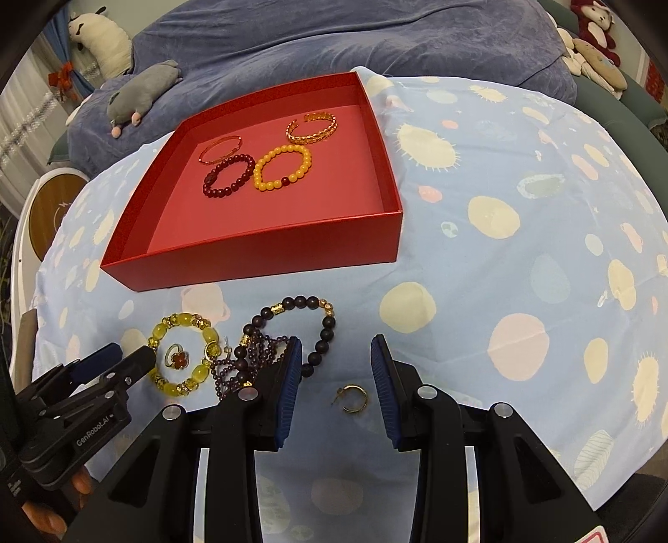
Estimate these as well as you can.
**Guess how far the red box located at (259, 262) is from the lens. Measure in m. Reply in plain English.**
It's 0.161 m away.

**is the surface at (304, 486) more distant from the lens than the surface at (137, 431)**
nope

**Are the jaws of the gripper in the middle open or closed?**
The gripper's jaws are open.

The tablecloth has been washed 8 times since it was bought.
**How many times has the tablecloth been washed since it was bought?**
8 times

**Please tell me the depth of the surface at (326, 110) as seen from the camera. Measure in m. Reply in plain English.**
Estimated at 0.275 m.

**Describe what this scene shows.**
A table with a light blue patterned cloth holds an open box with several bracelets in it, and more jewellery lies on the cloth in front. Black gripper arms reach in from the bottom of the view. Behind the table is a sofa with a blue-grey cover and some plush toys.

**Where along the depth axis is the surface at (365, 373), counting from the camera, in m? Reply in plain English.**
Maybe 0.141 m.

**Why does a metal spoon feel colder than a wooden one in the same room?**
Metal conducts heat away from your hand faster than wood does.

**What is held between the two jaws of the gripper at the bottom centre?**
Nothing is held between them.

